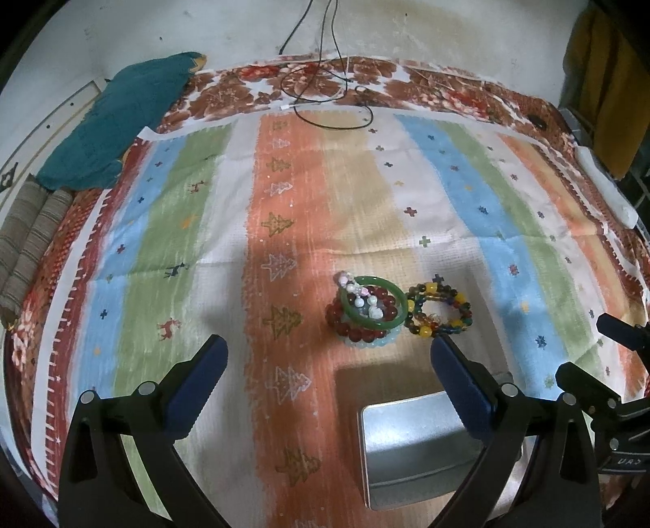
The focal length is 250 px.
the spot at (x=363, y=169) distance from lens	39.2 cm
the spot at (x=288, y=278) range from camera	28.2 cm
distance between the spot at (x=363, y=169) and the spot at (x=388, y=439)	38.3 cm
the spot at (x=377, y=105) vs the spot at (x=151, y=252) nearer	The spot at (x=151, y=252)
